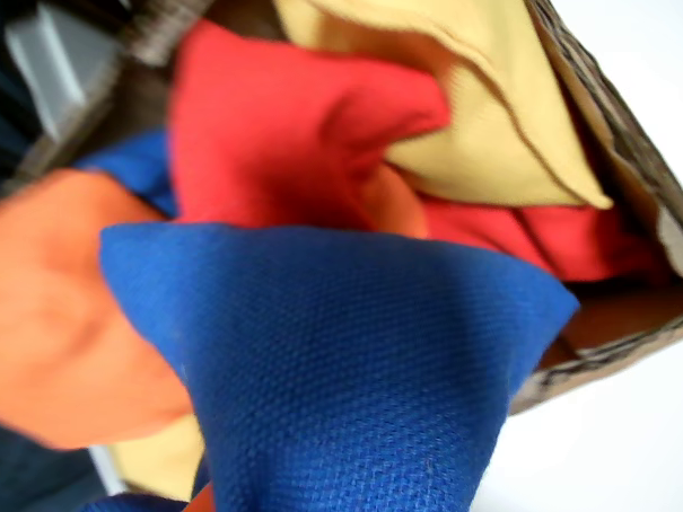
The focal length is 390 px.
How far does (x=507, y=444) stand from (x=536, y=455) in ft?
0.051

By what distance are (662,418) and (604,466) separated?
3.9 cm

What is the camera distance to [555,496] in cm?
21.7

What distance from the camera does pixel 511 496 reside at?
0.224 meters

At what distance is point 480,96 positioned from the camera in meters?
0.113

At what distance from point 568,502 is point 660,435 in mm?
61

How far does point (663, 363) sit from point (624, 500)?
0.080m

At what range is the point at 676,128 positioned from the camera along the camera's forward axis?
6.85 inches

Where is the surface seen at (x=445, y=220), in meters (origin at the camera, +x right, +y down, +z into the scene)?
(0.040, -0.014, 0.153)

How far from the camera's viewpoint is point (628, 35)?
172mm

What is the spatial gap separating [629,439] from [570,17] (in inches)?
8.24

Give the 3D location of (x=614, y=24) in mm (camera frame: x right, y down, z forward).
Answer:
(122, -104, 173)

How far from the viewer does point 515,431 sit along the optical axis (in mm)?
216

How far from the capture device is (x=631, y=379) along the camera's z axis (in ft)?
0.644

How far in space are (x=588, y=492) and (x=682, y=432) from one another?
0.187ft

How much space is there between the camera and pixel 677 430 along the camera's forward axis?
19.4cm

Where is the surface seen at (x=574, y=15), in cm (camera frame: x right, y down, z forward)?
(10.5, -10.9, 17.7)

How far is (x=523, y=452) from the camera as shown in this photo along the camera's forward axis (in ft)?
0.712
